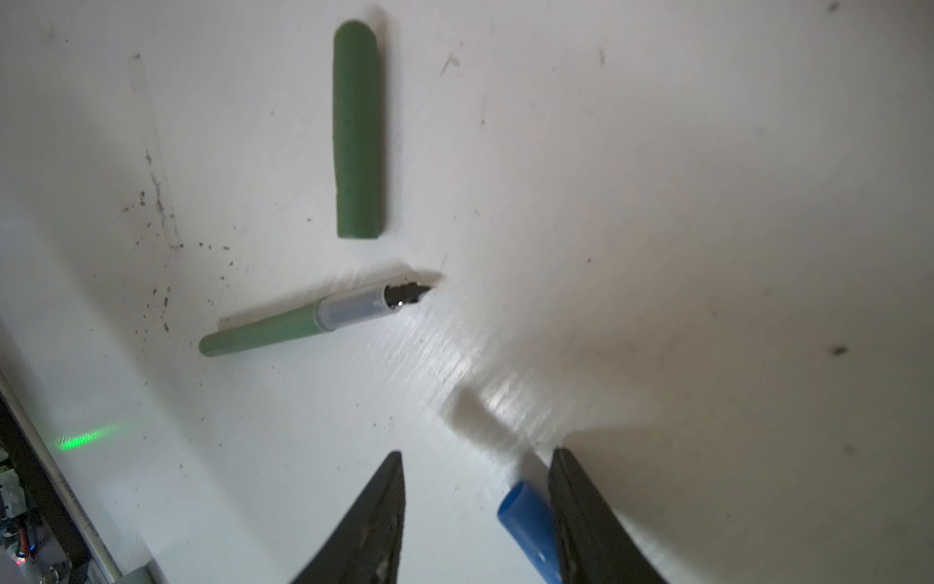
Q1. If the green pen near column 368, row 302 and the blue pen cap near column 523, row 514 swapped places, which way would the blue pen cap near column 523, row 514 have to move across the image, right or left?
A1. Left.

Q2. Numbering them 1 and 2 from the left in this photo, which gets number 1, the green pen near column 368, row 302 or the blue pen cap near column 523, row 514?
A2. The green pen.

